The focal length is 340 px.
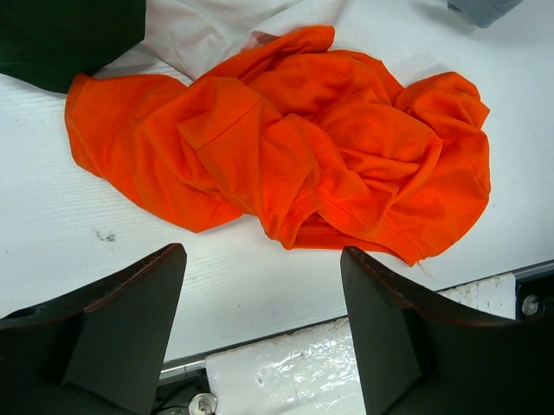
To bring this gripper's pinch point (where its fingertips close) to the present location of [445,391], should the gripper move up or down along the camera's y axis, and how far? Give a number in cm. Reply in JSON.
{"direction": "down", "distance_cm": 1.7}

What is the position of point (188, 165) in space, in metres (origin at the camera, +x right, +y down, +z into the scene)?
(-0.064, -0.035, 0.254)

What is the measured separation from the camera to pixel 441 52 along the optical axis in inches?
14.57

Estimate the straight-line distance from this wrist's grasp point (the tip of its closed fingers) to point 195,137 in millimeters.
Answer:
114

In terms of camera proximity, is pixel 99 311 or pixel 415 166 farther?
pixel 415 166

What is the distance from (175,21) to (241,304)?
275 millimetres

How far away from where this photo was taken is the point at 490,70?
389 mm

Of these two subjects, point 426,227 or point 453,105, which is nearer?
point 453,105

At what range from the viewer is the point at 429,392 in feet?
0.225

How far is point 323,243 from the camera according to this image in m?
0.336

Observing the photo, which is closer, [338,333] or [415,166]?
[415,166]

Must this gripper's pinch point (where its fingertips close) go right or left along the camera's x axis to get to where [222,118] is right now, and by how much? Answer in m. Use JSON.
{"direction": "left", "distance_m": 0.028}

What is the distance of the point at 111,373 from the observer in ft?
0.277

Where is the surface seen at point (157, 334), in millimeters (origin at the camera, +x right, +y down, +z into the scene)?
(-40, 42, 116)

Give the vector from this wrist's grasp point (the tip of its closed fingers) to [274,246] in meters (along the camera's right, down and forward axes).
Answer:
(0.007, 0.019, 0.207)

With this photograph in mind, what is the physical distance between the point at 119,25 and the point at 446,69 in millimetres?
334

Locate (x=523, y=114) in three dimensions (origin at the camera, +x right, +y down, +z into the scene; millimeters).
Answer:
(307, -121, 411)

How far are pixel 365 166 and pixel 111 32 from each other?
22.6 cm

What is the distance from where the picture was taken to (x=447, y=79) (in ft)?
1.109

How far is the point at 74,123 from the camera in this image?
0.265 m

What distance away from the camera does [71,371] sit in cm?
6.8

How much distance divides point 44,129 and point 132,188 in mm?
98

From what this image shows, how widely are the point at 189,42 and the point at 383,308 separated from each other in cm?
29.1

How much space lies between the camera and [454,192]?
36.6 cm

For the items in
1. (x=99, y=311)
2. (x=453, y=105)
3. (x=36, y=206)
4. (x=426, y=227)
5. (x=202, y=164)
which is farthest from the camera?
(x=426, y=227)

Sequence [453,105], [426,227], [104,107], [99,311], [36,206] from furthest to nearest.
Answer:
[426,227]
[453,105]
[36,206]
[104,107]
[99,311]
